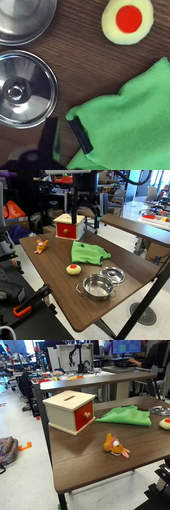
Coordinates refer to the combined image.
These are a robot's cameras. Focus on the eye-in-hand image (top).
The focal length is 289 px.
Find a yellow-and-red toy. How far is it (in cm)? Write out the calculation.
Position in the image: (127, 17)
Edges: (106, 6), (149, 30)
Span in the image = sqrt((149 - 106)**2 + (30 - 6)**2) = 49 px
Physical span ~ 5.0 cm
Depth = focal length * physical span / span in the image = 289 * 5.0 / 49 = 29.5 cm
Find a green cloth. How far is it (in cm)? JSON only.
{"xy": [152, 121], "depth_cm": 33.2}
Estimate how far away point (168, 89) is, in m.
0.318
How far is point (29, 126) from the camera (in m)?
0.362
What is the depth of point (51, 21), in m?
0.325
